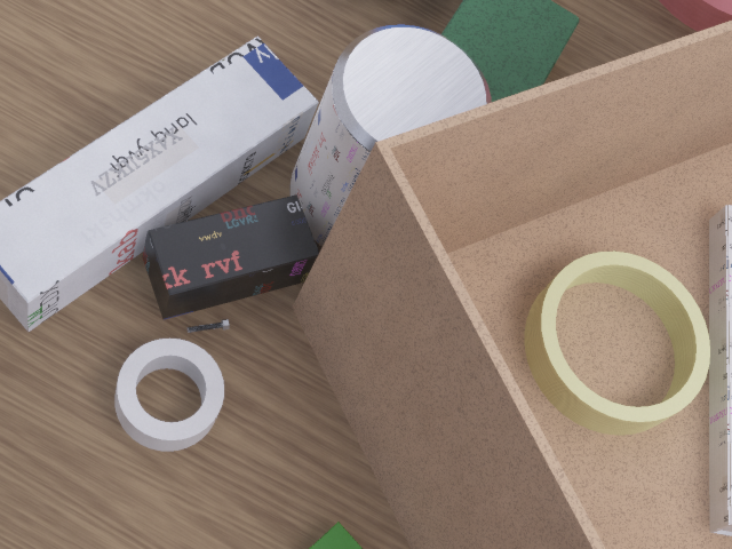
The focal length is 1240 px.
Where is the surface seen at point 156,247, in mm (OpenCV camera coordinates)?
(-97, -12, 573)

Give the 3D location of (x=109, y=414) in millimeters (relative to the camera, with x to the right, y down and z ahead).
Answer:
(-119, 65, 571)

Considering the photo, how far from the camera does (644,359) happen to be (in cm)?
64.7

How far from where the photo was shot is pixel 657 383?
2.111 ft

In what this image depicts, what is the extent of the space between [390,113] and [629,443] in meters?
0.21

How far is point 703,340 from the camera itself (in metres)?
0.63

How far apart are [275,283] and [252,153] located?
0.07 metres

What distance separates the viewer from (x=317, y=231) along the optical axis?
0.62 m

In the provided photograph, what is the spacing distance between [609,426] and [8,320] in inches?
11.60

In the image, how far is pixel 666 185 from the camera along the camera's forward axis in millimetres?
694

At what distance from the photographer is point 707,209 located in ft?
2.28

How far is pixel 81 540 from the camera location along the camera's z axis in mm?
547

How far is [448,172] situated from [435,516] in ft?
0.49

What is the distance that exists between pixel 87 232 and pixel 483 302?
0.671 feet

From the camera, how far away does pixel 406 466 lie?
1.802 feet

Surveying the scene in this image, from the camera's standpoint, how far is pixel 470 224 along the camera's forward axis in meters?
0.61

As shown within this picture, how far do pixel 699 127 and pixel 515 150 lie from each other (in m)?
0.16

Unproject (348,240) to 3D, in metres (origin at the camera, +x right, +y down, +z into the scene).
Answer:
(-0.007, -0.014, 0.520)
